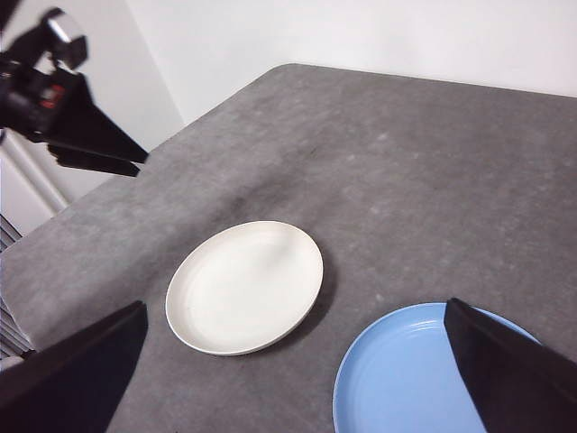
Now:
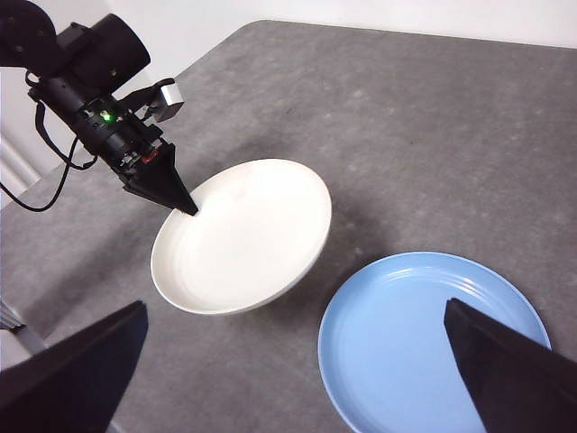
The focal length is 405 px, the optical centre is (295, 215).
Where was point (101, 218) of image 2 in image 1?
[122, 249]
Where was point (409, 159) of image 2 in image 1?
[433, 204]
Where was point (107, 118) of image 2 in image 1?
moved
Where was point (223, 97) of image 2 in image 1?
[249, 136]
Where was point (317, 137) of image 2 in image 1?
[340, 178]
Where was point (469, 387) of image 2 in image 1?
on the gripper
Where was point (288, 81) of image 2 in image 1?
[314, 122]
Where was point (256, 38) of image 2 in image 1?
[284, 80]
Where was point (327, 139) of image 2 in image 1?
[350, 180]
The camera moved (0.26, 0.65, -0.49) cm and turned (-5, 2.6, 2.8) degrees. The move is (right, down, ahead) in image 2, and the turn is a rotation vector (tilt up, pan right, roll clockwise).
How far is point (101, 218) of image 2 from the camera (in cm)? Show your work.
Match in image 1: (122, 249)
Lens distortion: small
Corrected for the turn = (122, 249) rotated by (5, -2.6, -2.8) degrees = (102, 223)
Shift in y = 223 - 218 = 5 px, too small to triangulate
Depth ≈ 63.1 cm
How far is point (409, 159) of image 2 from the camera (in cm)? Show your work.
Match in image 1: (433, 204)
Lens distortion: small
Corrected for the turn = (433, 204) rotated by (5, -2.6, -2.8) degrees = (412, 163)
Shift in y = 163 - 159 = 4 px, too small to triangulate
Depth ≈ 55.9 cm
